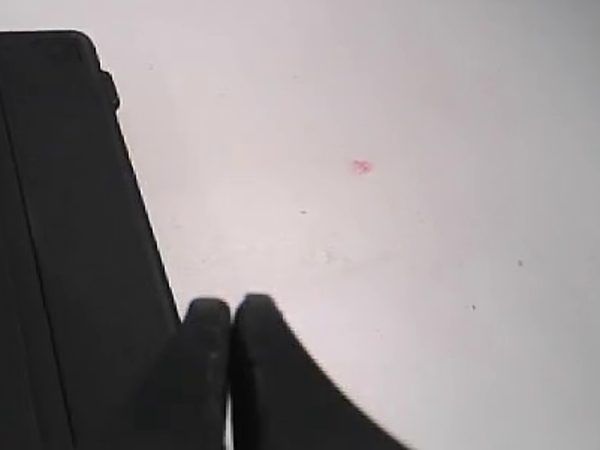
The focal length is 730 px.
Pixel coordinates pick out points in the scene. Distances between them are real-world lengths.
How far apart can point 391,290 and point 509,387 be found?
88 millimetres

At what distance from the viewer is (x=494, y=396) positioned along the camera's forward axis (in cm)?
45.9

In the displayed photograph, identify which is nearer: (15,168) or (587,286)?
(15,168)

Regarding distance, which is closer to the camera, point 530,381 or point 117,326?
point 117,326

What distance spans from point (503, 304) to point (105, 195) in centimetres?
27.4

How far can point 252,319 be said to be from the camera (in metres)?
0.108

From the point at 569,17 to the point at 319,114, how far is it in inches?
12.83

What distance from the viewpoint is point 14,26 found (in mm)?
485

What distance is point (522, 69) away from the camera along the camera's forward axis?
653mm

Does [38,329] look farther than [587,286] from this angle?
No

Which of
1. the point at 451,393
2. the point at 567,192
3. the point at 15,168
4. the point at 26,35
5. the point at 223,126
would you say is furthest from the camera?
the point at 567,192

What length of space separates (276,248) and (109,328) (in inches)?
6.00

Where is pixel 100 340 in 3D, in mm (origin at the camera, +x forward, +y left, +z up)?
(326, 89, -52)

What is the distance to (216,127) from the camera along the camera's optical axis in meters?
0.499

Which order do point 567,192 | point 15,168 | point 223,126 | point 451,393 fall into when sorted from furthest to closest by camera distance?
point 567,192, point 223,126, point 451,393, point 15,168

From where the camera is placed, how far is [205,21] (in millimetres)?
553

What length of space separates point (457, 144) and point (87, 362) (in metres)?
0.352

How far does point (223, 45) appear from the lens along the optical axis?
545 mm

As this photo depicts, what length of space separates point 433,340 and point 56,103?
0.264m

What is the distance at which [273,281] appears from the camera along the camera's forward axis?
449 mm

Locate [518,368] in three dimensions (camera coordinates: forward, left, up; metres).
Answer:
(0.476, -0.133, -0.087)

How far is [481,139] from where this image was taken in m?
0.584

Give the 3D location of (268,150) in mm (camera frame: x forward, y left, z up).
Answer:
(504, 21, 51)
